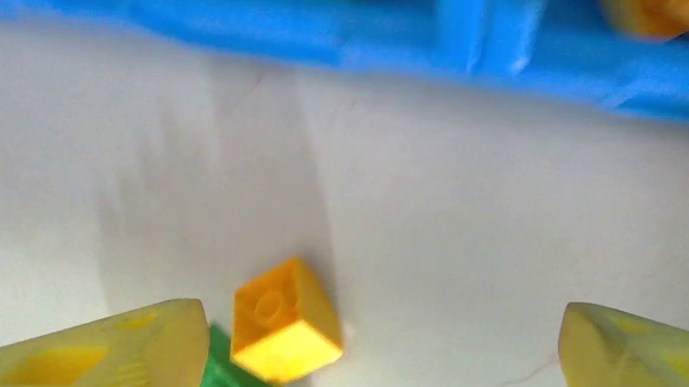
Query: hey, in this photo is the yellow brick at (287,328) on the left or right side of the blue tray at (503,13)?
Result: Left
Query: Hey, in this wrist-cam shot, is the yellow brick at (287,328) down or up from the blue tray at (503,13)?
Result: Down
Query: Does a 10 cm forward stroke of the gripper leave the fingertips short of the blue tray at (503,13)? Return a boolean.
Result: False
Query: Along the camera's depth axis, is the yellow brick at (287,328) farther or closer than the blue tray at (503,13)?
Result: Farther
